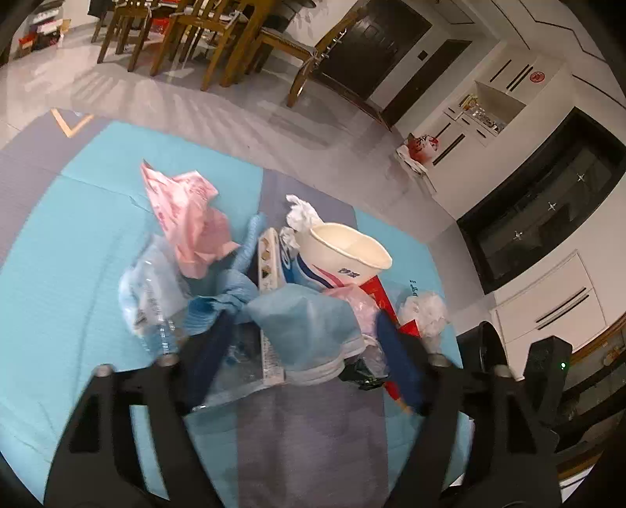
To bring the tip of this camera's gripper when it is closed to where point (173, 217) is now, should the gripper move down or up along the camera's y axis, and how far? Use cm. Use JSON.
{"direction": "up", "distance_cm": 6.1}

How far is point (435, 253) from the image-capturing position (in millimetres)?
1363

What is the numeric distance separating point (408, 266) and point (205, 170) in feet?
1.233

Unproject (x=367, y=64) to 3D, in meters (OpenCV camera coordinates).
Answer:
(1.087, -3.214, 3.089)

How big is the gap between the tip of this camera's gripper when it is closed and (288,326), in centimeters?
1.6

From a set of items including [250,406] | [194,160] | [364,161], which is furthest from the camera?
[364,161]

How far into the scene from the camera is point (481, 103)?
1774mm

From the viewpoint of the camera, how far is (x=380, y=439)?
20.1 cm

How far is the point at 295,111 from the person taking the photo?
1.457 meters

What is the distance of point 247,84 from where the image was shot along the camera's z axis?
4.511 feet

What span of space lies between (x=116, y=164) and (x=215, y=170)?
136mm

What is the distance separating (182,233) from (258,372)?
0.391 feet

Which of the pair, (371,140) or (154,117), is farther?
(371,140)

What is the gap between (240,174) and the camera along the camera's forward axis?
0.310 meters

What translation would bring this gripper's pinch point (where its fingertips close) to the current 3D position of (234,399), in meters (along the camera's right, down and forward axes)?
(-0.053, 0.078, 0.022)

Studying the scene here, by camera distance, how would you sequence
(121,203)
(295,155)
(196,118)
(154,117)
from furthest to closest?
1. (295,155)
2. (196,118)
3. (154,117)
4. (121,203)

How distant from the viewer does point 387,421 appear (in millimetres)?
220

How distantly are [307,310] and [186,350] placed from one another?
78mm

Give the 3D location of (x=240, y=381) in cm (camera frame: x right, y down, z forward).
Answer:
(-4.9, 9.9, 16.1)

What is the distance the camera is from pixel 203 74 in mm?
1168

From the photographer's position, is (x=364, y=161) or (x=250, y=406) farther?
(x=364, y=161)

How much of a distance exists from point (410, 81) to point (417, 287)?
4496 millimetres

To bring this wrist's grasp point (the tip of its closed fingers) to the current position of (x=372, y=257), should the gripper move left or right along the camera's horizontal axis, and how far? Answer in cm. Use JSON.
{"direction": "right", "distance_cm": 6.5}

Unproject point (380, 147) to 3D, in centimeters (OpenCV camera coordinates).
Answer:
(70.5, -96.8, 200.7)

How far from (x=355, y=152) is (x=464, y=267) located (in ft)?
4.016

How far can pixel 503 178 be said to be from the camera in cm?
168.3

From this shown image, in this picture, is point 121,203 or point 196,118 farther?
point 196,118
